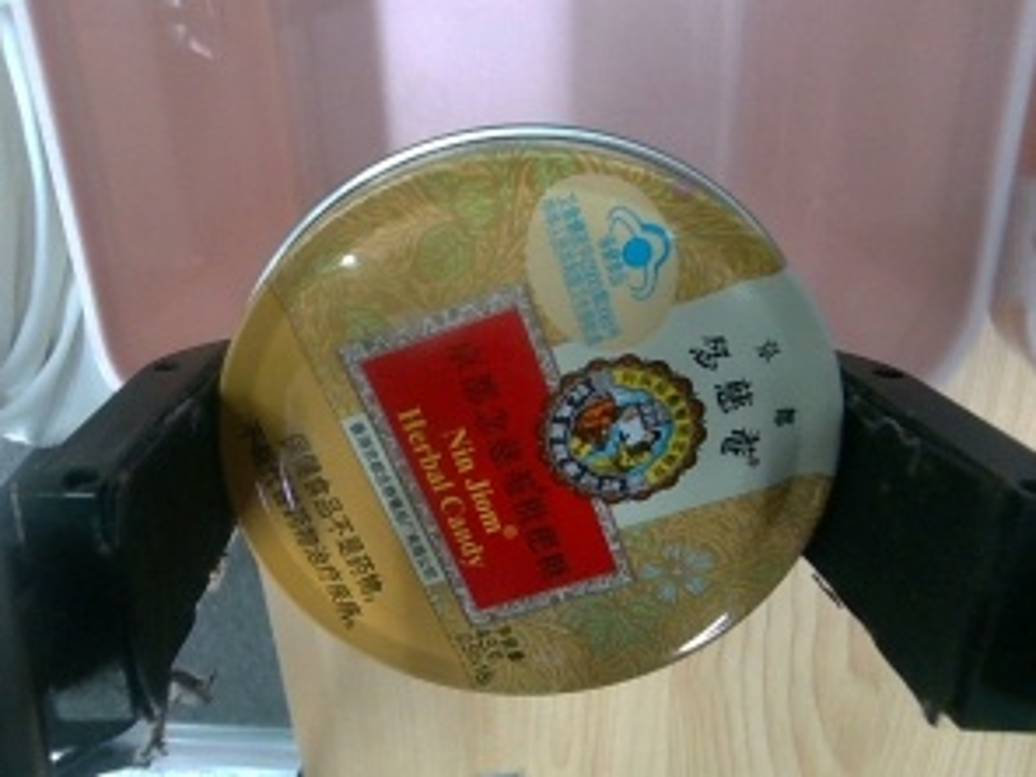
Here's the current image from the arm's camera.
how wide the round candy tin is, in meters?
0.066 m
camera to the round candy tin distance pls
Answer in meters.
0.081 m
